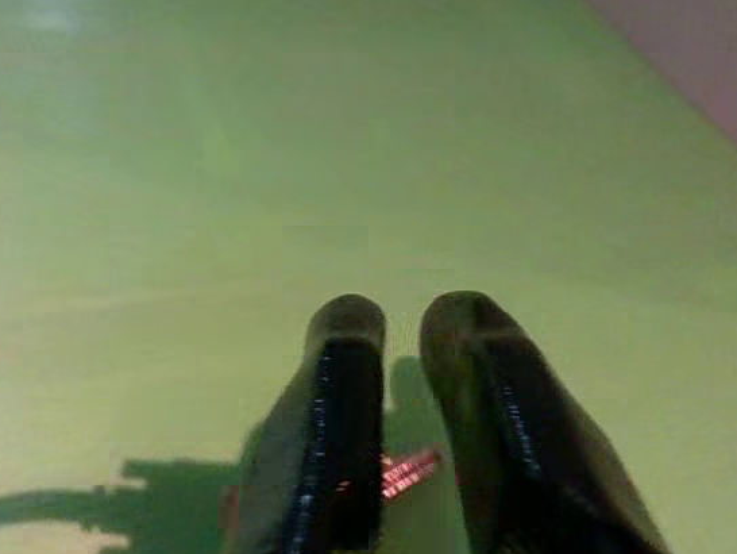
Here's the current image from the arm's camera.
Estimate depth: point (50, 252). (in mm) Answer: 145 mm
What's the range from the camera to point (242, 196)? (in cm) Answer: 17.2 cm
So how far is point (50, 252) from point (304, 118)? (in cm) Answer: 10.1 cm
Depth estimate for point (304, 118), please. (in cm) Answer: 20.5 cm
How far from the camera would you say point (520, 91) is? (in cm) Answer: 25.6 cm
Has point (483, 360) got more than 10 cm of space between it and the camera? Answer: no
